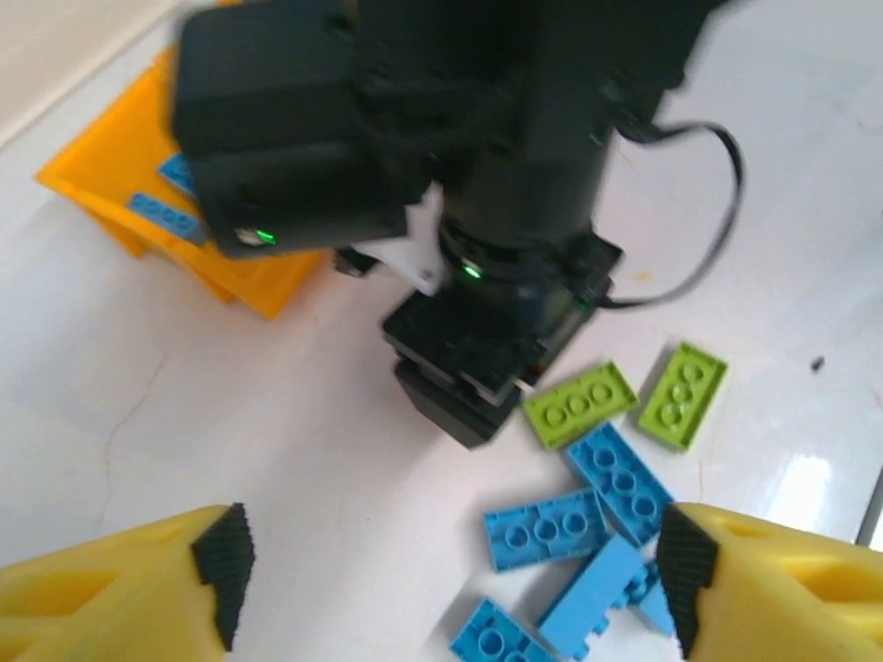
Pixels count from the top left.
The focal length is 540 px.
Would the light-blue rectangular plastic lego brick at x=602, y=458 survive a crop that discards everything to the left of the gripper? yes
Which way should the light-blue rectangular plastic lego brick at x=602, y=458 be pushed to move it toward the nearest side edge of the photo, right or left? right
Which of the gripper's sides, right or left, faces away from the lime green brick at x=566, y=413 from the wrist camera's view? left
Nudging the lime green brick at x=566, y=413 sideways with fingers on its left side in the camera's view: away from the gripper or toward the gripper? away from the gripper
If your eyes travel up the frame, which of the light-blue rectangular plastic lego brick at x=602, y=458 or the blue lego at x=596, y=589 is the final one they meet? the light-blue rectangular plastic lego brick
